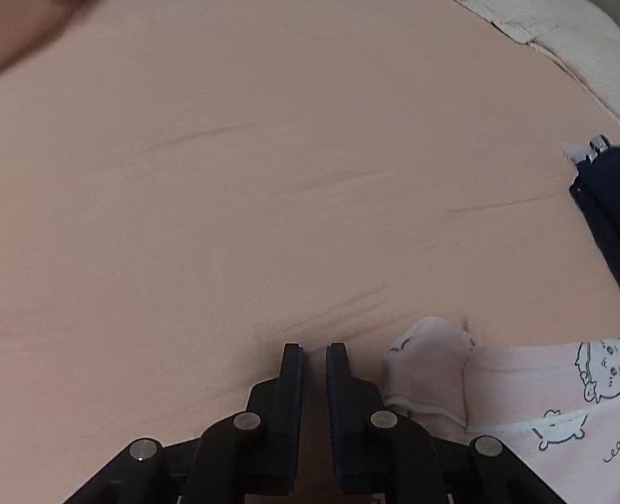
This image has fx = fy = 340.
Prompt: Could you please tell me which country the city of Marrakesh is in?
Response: Marrakesh is in Morocco.

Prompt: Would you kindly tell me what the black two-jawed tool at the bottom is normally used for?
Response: Grasping and holding objects.

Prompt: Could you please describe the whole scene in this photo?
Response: A black two-jawed gripper reaches in from the bottom of the view over a smooth, peach-coloured fabric surface with a few creases. A pale pink cloth item with cartoon drawings lies at the lower right, and a dark navy item is partly visible at the right edge. Something whitish shows in the top right corner.

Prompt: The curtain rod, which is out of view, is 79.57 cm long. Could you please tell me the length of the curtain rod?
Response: 79.57 cm.

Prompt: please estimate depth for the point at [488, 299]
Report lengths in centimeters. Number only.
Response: 14.3

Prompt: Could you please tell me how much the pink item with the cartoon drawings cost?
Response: I can't tell its price from the photo.

